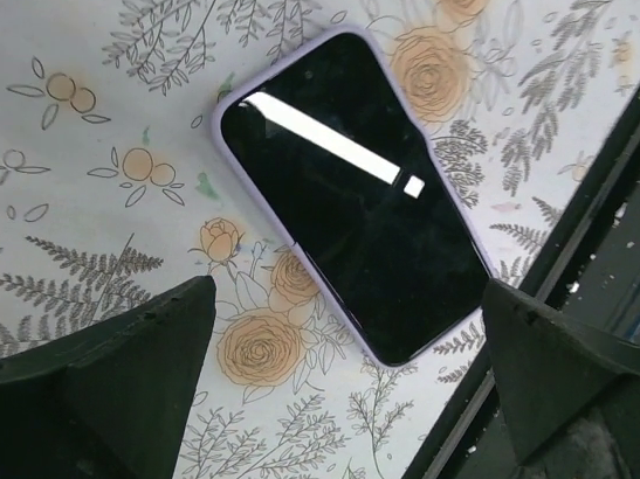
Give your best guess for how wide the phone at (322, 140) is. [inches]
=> 2.9 in
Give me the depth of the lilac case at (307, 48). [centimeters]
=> 17.6 cm
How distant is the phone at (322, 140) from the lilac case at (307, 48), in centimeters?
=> 3.6 cm
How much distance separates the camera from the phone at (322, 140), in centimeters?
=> 18.6 cm
